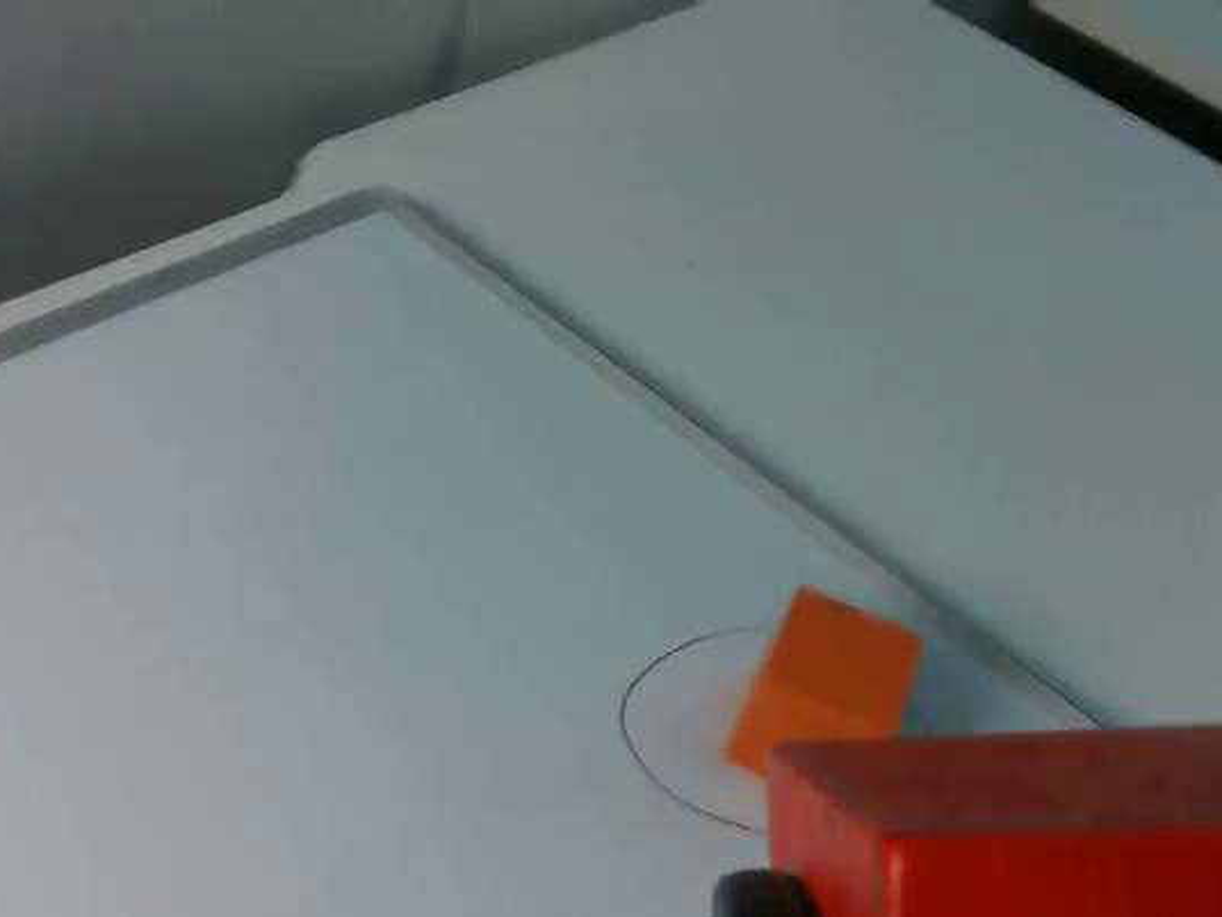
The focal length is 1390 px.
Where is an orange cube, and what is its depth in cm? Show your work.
Pixel: (833, 678)
Endpoints: (760, 671), (897, 728)
Apparent size = sqrt((897 - 760)^2 + (728 - 671)^2) = 148 px
Physical size: about 5.0 cm
Distance = focal length * physical size / apparent size = 1390 * 5.0 / 148 = 47.0 cm
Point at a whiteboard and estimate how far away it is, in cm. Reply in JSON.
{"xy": [270, 571], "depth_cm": 54.5}
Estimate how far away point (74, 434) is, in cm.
57.7
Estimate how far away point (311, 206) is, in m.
0.708
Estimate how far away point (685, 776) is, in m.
0.511
